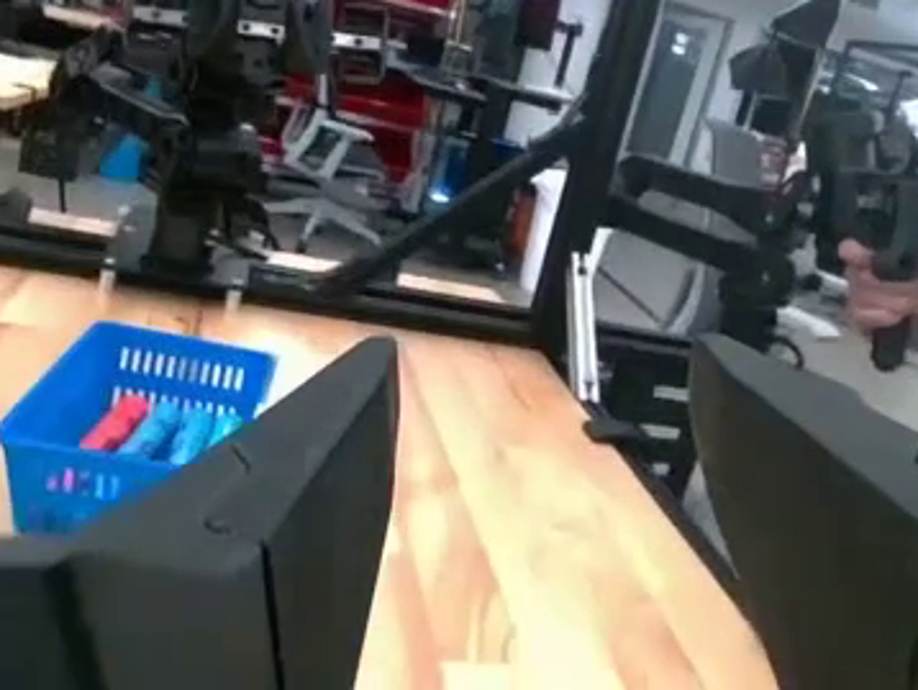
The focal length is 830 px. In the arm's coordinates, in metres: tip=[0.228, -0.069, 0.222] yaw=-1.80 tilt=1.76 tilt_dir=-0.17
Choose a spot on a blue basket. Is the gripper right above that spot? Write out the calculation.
Blue basket: pixel (139, 432)
Spot straight below the gripper: below the picture
Gap right in the picture ~ -0.157 m
Gap up in the picture ~ 0.349 m
Picture right, in the arm's axes = (cos(yaw), sin(yaw)) = (cos(-1.80), sin(-1.80)) = (-0.227, -0.974)
Picture up, in the arm's axes = (-sin(yaw), cos(yaw)) = (0.974, -0.227)
Move = gap right * picture right + gap up * picture up = -0.157 * (-0.227, -0.974) + 0.349 * (0.974, -0.227) = (0.376, 0.074) m
Target = tip + move = (0.228, -0.069) + (0.376, 0.074) = (0.604, 0.005) m
Distance to move = sqrt(0.376**2 + 0.074**2) = 0.383 m
Lined up (within 0.02 m)? 0.383 >= 0.02, so no
